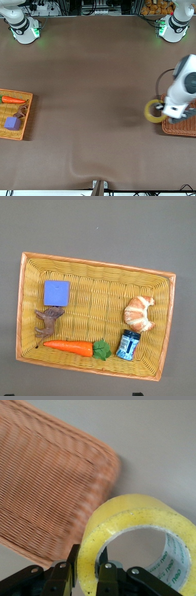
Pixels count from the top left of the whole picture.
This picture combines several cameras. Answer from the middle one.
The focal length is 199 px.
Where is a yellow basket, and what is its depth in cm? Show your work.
Location: (22, 313)
Opposite edges: (18, 306), (170, 328)
Size in pixels = √((170 - 18)² + (328 - 306)²) = 154 px
Actual size ≈ 39.0 cm
Depth = focal length × actual size / size in pixels = 199 × 39.0 / 154 = 50.4 cm
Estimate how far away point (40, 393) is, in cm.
59.7
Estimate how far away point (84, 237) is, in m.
0.546
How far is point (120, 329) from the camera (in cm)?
56.8
